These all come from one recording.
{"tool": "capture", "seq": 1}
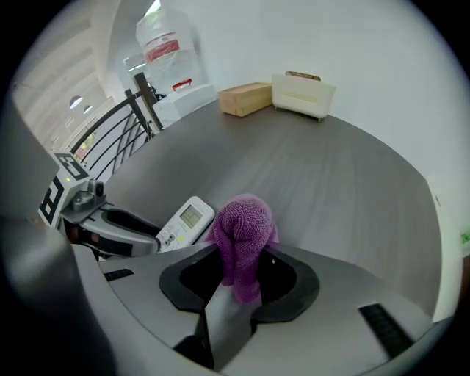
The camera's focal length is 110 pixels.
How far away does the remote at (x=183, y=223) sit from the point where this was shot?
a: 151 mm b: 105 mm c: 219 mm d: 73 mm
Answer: a
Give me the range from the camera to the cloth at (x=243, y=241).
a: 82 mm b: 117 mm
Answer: a
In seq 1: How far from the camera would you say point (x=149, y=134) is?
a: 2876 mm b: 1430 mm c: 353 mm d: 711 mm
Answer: b
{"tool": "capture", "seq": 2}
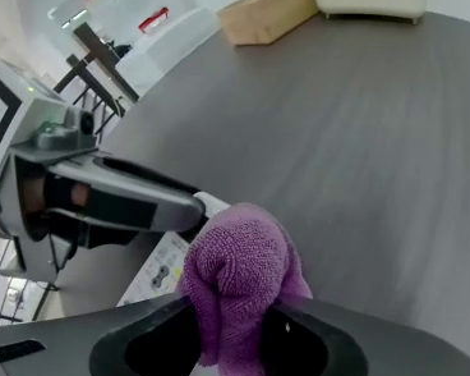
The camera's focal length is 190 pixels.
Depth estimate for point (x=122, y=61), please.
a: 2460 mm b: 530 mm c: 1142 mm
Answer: b
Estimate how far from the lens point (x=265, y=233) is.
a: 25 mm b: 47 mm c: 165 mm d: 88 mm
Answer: d
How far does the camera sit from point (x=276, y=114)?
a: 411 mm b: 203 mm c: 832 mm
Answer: b
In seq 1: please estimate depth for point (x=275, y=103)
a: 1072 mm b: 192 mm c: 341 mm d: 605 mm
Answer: c
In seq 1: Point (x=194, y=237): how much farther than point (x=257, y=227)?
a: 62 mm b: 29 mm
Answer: a
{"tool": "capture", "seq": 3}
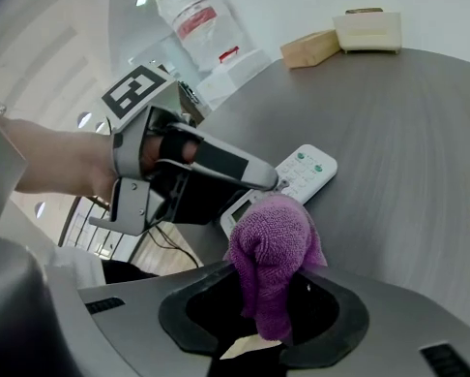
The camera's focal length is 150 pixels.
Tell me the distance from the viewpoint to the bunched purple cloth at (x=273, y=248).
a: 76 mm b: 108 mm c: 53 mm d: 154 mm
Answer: a
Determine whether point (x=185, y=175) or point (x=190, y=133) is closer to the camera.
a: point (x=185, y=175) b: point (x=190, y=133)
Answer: b
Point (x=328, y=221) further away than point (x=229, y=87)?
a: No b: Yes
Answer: a
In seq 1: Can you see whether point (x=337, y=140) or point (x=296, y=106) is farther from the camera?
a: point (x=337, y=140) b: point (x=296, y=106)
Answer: b
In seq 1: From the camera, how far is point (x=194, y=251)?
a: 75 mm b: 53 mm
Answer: a
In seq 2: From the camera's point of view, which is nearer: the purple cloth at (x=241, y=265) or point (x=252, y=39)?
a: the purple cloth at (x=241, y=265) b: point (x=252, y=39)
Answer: a
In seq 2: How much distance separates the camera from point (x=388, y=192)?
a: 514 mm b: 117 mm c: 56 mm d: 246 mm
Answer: b
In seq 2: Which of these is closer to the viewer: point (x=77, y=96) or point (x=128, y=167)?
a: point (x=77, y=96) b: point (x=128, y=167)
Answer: b
